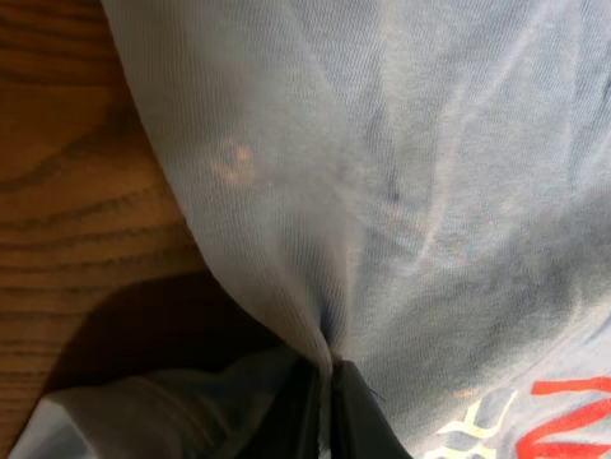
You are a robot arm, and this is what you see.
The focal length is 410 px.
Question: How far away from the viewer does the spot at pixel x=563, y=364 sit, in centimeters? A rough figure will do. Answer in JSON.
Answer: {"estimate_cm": 16}

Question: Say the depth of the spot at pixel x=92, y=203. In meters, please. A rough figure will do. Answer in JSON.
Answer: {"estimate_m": 0.11}

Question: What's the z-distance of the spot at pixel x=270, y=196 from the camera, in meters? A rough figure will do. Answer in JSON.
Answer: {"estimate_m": 0.11}

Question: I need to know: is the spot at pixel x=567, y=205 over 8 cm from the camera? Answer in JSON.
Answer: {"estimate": true}

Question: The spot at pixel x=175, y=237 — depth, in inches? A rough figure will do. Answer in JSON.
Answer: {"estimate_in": 5}

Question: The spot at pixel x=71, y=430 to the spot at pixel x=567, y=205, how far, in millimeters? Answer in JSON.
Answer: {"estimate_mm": 169}

